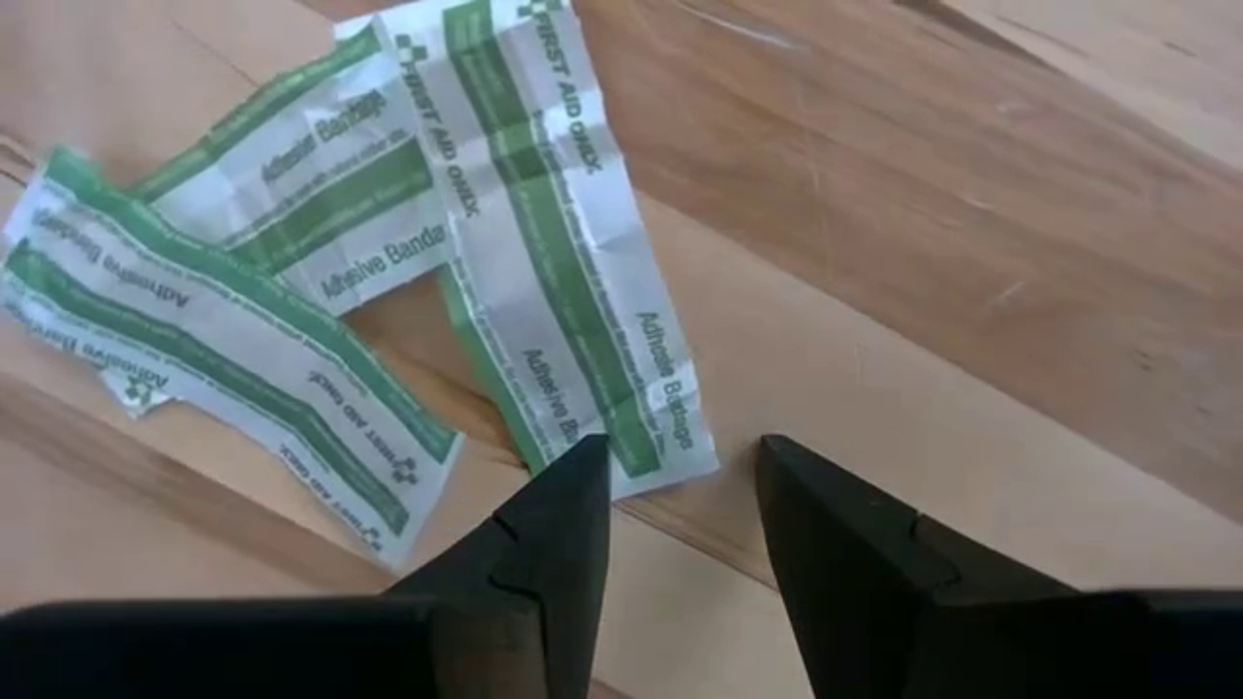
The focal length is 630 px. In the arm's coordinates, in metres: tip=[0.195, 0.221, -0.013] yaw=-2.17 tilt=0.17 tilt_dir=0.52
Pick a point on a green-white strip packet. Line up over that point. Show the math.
Green-white strip packet: at (127, 292)
Going straight down, the gripper lands at: (694, 453)
Error right in the picture ≈ -0.102 m
Error up in the picture ≈ 0.026 m
Picture right, in the arm's axes = (cos(yaw), sin(yaw)) = (cos(-2.17), sin(-2.17)) = (-0.564, -0.826)
Picture up, in the arm's axes = (-sin(yaw), cos(yaw)) = (0.826, -0.564)
Move = error right · picture right + error up · picture up = -0.102 · (-0.564, -0.826) + 0.026 · (0.826, -0.564) = (0.079, 0.070) m
Goal = tip + move = (0.195, 0.221) + (0.079, 0.070) = (0.274, 0.291) m
Length of the move = √(0.079² + 0.070²) = 0.106 m
Lined up already (within 0.02 m)? 0.106 ≥ 0.02, so no
